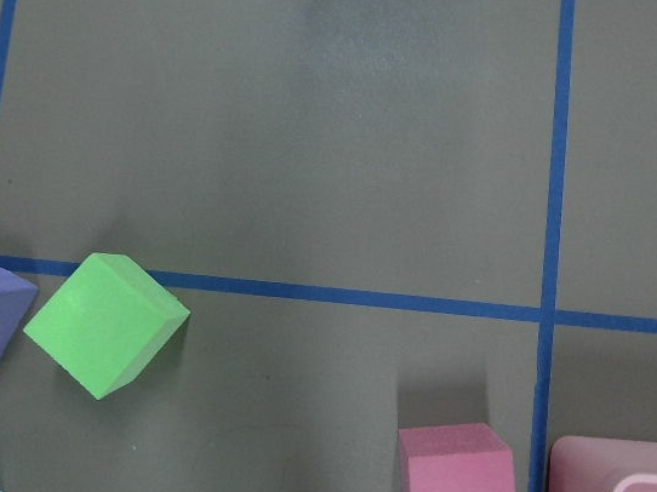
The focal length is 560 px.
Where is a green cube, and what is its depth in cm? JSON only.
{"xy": [109, 318], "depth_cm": 32.9}
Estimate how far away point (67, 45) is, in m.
0.402
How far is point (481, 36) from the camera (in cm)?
40.2
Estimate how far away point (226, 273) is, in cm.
38.8
